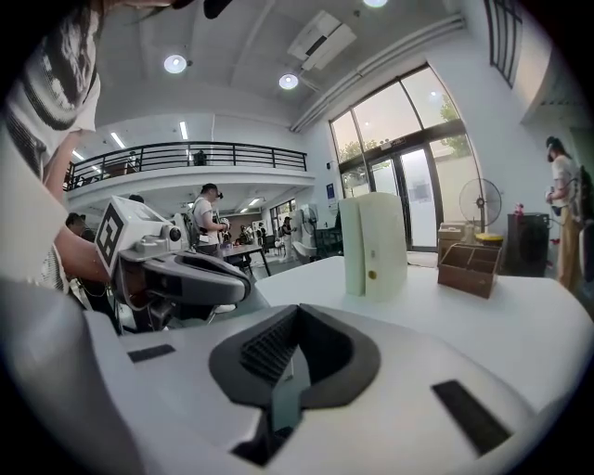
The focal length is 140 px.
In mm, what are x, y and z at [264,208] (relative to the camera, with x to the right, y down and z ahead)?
(-1534, -1177, 6402)

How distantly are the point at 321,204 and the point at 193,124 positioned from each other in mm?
4974

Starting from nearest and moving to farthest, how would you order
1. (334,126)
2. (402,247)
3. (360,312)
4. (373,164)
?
1. (360,312)
2. (402,247)
3. (373,164)
4. (334,126)

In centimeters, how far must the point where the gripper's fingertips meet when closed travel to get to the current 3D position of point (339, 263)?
74.8

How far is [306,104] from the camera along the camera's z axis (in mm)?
3975

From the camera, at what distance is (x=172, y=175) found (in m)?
2.483

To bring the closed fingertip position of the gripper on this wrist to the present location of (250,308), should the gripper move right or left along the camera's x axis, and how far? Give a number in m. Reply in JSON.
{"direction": "left", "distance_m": 0.617}

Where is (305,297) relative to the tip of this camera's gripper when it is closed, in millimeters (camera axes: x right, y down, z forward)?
(39, 175, 362)

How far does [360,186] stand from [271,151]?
3.020 metres

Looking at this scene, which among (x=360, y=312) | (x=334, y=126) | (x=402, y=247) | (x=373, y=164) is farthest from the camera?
(x=334, y=126)

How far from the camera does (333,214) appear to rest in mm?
4268

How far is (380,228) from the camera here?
0.343m

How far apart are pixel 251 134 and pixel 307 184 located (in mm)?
2510

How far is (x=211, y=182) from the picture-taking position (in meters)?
3.028

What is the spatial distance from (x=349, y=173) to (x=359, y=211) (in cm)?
417.8

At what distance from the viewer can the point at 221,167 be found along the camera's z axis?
10.045 feet

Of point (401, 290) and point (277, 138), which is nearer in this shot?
point (401, 290)

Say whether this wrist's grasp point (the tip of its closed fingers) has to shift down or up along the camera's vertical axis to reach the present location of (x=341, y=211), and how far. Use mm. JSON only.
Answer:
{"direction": "up", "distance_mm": 123}

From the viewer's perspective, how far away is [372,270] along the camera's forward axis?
0.365 m

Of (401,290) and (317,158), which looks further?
(317,158)

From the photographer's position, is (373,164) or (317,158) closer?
(373,164)

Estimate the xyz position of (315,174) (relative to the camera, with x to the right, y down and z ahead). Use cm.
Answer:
(65.1, -206.7, 469.3)

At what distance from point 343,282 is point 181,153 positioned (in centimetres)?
467.4

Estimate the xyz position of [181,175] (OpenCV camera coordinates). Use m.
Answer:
(-2.749, -1.373, 2.627)

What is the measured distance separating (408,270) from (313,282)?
0.432 metres

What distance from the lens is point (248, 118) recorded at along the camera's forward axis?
3720 millimetres

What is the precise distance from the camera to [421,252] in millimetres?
2481
